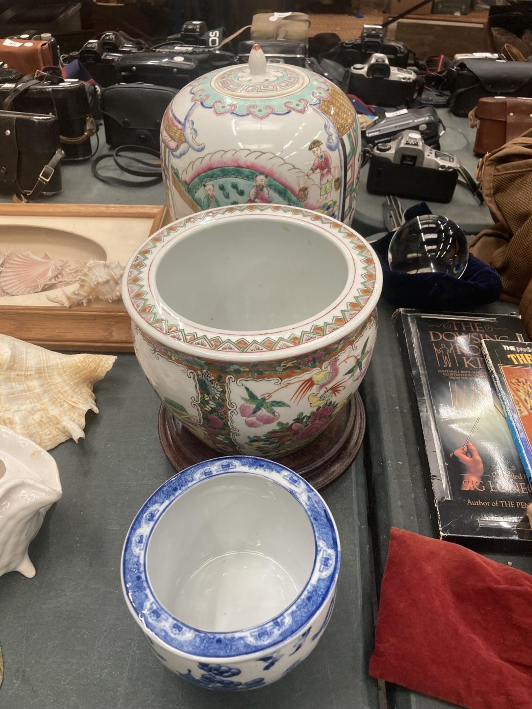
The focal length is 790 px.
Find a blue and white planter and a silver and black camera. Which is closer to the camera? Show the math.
Blue and white planter: at (253, 641), depth ≈ 54.4 cm
Silver and black camera: at (413, 169), depth ≈ 111.0 cm
Compare the depths: 54.4 < 111.0
Closer to the camera: blue and white planter
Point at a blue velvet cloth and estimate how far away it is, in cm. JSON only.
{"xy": [437, 283], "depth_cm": 86.4}
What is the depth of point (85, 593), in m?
0.686
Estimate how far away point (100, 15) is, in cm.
146.6
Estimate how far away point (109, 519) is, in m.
0.734
